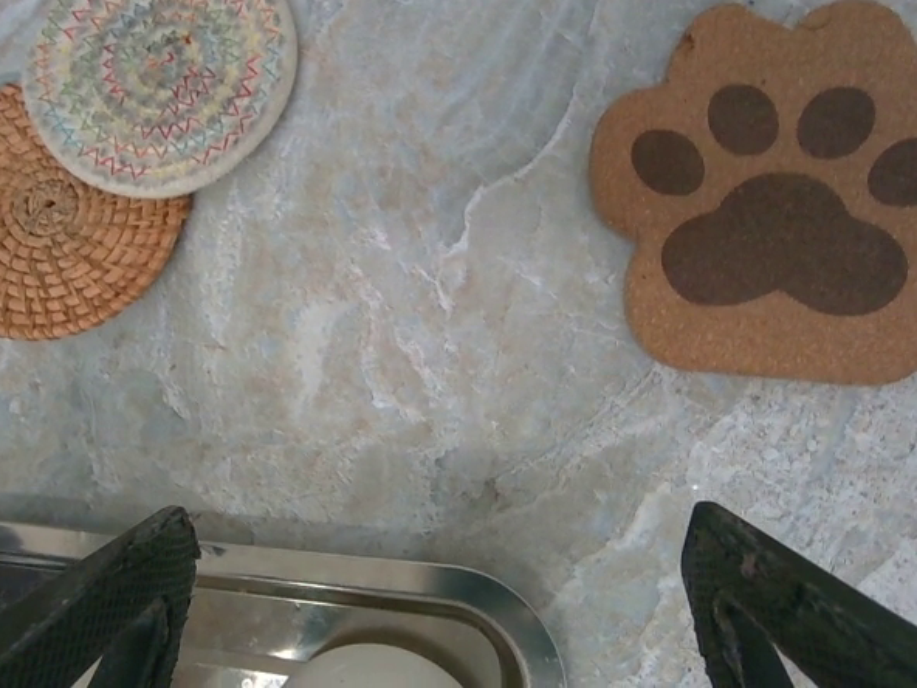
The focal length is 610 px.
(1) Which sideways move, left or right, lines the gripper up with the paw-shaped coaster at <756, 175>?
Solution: right
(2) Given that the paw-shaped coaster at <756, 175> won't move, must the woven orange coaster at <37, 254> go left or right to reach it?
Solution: right
